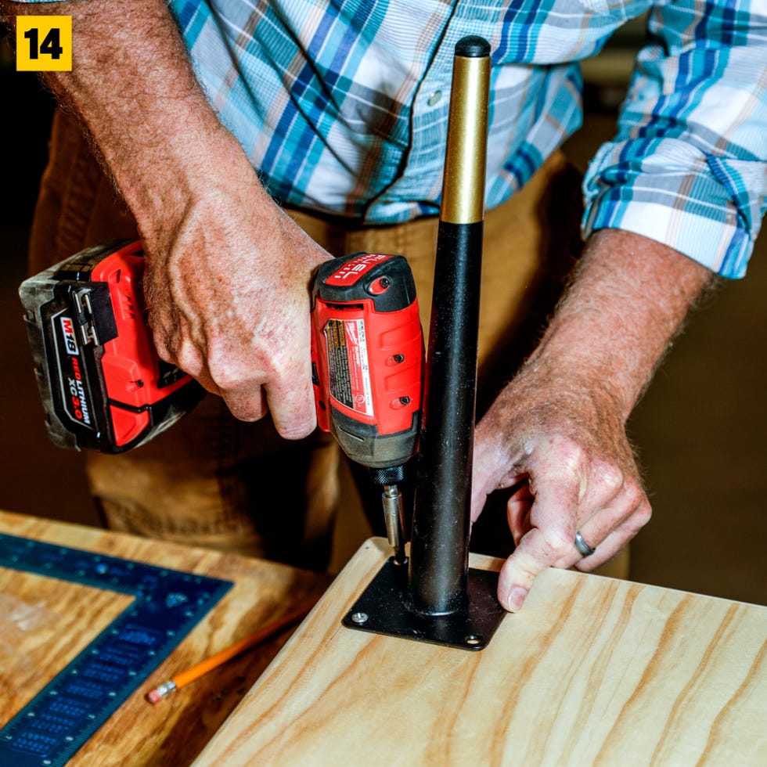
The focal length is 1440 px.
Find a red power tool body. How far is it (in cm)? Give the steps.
Pixel: (370, 370)
Opposite edges: (356, 253), (398, 563)
Apparent size = sqrt((398 - 356)**2 + (563 - 253)**2) = 313 px
Physical size ~ 17.4 cm
Distance from the camera = focal length * physical size / apparent size = 1440 * 17.4 / 313 = 80.1 cm
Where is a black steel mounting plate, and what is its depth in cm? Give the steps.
Pixel: (428, 628)
Opposite edges: (354, 606), (503, 615)
Apparent size = sqrt((503 - 354)**2 + (615 - 606)**2) = 149 px
Physical size ~ 8.4 cm
Distance from the camera = focal length * physical size / apparent size = 1440 * 8.4 / 149 = 81.2 cm
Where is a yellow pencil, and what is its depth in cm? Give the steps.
Pixel: (232, 650)
Opposite edges: (146, 699), (315, 602)
Apparent size = sqrt((315 - 146)**2 + (699 - 602)**2) = 195 px
Physical size ~ 12.8 cm
Distance from the camera = focal length * physical size / apparent size = 1440 * 12.8 / 195 = 94.5 cm
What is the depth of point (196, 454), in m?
1.116
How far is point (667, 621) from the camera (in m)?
0.805
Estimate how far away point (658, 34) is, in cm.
104.1
